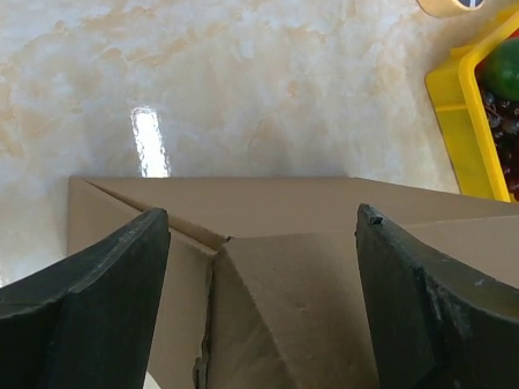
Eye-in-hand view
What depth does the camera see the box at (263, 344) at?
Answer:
Somewhere near 0.126 meters.
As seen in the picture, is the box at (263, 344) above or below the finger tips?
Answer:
The box at (263, 344) appears below the finger tips in the picture.
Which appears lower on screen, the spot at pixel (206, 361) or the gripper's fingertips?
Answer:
In the 2D image, the spot at pixel (206, 361) appears lower than the gripper's fingertips.
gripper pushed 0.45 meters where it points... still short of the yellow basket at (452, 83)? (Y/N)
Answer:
N.
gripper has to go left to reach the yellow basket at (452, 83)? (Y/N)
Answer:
N.
